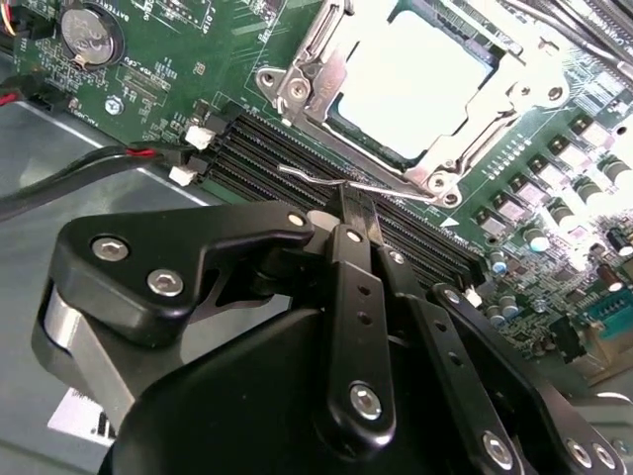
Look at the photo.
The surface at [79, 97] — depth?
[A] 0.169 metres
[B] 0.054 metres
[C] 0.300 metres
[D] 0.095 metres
[A] 0.169 metres
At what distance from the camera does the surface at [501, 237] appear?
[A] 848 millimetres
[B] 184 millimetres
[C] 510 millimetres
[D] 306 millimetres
[B] 184 millimetres
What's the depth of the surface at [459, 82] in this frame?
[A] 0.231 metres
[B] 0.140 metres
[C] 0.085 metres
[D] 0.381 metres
[B] 0.140 metres
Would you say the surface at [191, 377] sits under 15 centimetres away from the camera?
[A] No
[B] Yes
[B] Yes
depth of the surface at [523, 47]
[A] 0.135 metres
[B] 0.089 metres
[A] 0.135 metres
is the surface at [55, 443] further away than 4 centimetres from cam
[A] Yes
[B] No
[A] Yes
